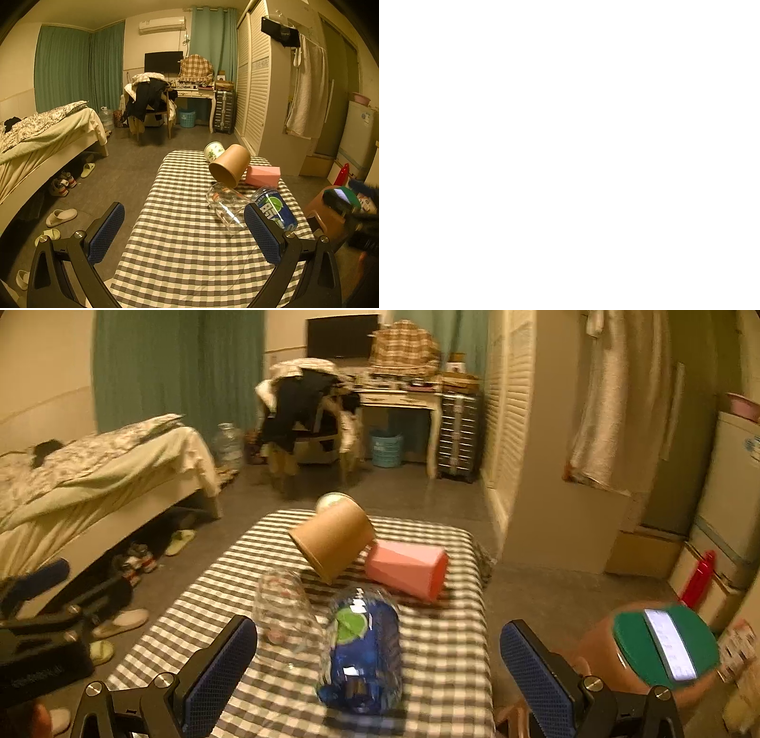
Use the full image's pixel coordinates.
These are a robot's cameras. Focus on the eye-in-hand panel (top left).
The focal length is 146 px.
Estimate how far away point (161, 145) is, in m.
1.863
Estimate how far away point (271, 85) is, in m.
0.918
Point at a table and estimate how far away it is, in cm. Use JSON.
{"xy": [179, 260], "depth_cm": 20.0}
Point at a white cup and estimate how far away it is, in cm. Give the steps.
Pixel: (213, 151)
Edges: (205, 157), (221, 143)
Apparent size = √((221 − 205)² + (157 − 143)²) = 21 px
Actual size ≈ 6.8 cm
Depth = focal length × actual size ÷ apparent size = 146 × 6.8 ÷ 21 = 47.3 cm
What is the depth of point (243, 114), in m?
1.877
